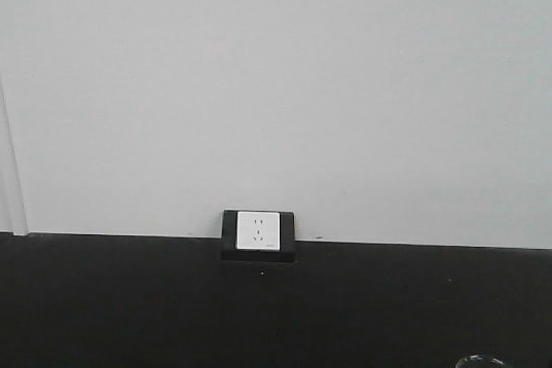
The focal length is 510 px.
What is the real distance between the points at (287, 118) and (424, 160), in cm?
28.5
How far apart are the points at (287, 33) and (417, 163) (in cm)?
36.2
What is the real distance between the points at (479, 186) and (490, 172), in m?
0.035
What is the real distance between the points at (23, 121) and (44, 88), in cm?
8.7
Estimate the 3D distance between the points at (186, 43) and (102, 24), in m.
0.156
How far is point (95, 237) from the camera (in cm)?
107.8
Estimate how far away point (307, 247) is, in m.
1.058
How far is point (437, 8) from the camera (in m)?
0.877
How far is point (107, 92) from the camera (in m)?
0.962
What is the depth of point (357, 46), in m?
0.909
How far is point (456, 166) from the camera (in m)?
0.994
